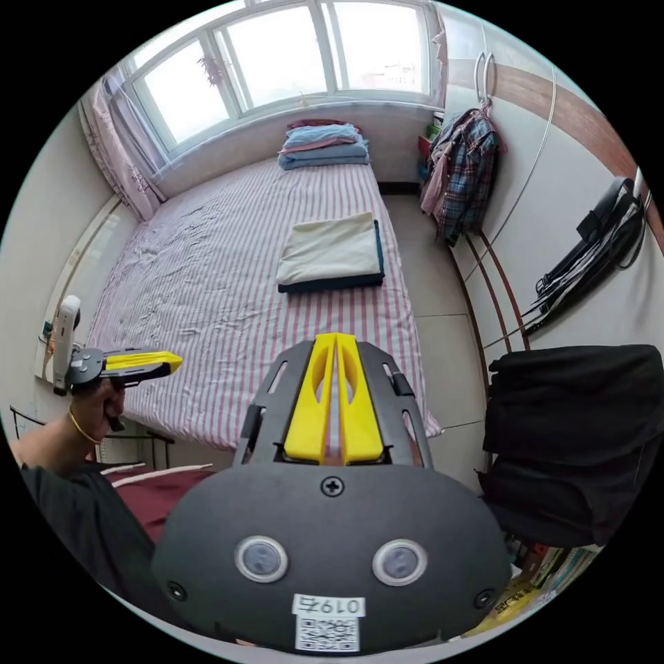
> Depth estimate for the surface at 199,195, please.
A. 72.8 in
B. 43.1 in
B
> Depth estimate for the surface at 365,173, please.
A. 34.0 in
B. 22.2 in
A
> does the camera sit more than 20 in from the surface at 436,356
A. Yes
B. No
A
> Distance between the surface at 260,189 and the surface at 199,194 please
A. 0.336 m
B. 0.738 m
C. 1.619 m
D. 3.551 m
B
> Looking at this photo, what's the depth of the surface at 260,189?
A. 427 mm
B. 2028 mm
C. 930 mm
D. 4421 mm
C
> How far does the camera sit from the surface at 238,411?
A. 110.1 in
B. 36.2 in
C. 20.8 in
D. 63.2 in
C
